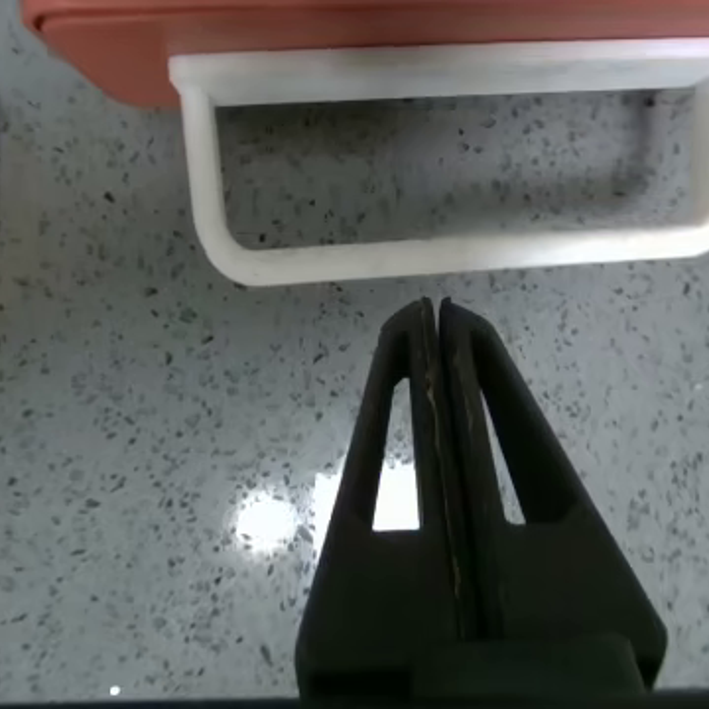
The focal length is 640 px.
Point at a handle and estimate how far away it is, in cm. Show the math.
Pixel: (329, 75)
Opposite edges: (471, 46), (479, 269)
Apparent span = sqrt((479 - 471)^2 + (269 - 46)^2) = 223 px
Actual span: about 5.4 cm
Depth = focal length * actual span / apparent span = 640 * 5.4 / 223 = 15.5 cm
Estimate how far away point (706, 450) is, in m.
0.23
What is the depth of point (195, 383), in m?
0.21
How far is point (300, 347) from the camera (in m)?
0.21
